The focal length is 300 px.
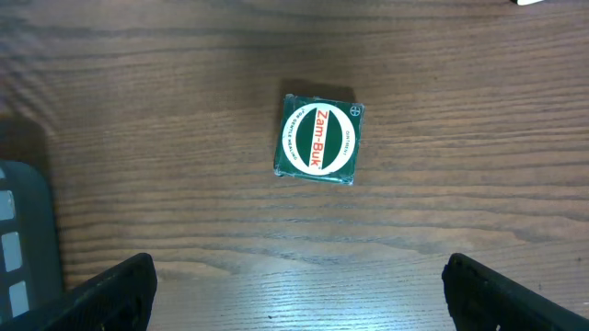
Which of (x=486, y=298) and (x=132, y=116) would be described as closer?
(x=486, y=298)

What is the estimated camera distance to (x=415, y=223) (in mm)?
250

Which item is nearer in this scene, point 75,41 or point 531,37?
point 531,37

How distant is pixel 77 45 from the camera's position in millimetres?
269

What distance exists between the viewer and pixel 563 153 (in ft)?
0.805

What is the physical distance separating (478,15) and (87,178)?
370 millimetres

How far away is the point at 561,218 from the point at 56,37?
1.537 ft

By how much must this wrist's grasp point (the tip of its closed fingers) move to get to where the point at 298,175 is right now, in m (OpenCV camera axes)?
(0.003, -0.026, 0.137)

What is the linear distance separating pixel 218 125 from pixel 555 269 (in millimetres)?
307

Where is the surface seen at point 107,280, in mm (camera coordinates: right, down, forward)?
(-49, 30, 77)

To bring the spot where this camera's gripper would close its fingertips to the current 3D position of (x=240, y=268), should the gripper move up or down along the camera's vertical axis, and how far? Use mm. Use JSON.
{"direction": "down", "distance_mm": 55}

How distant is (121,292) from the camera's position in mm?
82

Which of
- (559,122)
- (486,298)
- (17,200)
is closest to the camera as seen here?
(486,298)

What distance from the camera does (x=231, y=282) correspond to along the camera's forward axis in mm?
257

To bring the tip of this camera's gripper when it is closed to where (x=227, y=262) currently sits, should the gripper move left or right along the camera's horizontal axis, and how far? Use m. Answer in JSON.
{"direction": "left", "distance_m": 0.058}

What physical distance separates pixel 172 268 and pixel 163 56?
187mm

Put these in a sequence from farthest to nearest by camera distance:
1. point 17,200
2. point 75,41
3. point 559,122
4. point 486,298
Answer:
point 75,41 > point 559,122 > point 17,200 > point 486,298

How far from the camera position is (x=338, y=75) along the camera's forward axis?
0.842 ft

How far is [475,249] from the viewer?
0.247 m

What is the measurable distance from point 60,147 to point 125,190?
73 millimetres

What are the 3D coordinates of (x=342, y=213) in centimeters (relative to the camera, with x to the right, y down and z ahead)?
(3.9, 4.1, 25.4)

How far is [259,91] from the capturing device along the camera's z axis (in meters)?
0.260

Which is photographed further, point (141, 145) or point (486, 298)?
point (141, 145)

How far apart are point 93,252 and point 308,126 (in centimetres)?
22.1

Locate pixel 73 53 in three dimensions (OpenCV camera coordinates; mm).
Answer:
(-204, -102, 269)

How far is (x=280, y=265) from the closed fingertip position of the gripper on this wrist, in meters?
0.169

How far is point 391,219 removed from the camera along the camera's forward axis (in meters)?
0.251
